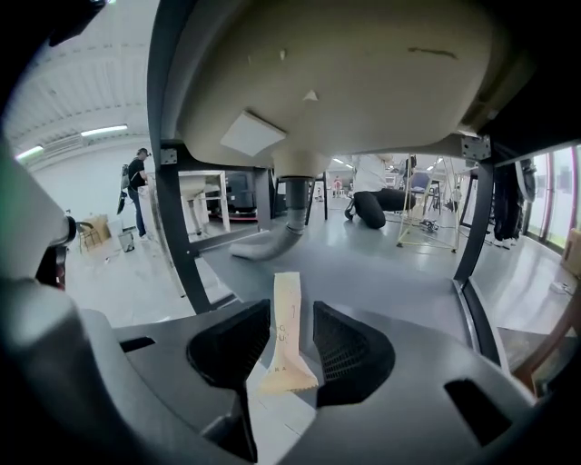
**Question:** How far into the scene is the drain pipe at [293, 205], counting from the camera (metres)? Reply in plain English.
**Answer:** The camera sees the drain pipe at [293, 205] at a depth of 0.209 metres.

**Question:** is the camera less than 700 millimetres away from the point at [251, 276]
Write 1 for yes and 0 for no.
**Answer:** 1

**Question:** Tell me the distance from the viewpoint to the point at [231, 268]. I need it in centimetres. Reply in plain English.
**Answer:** The z-distance from the camera to the point at [231, 268] is 29.3 centimetres.

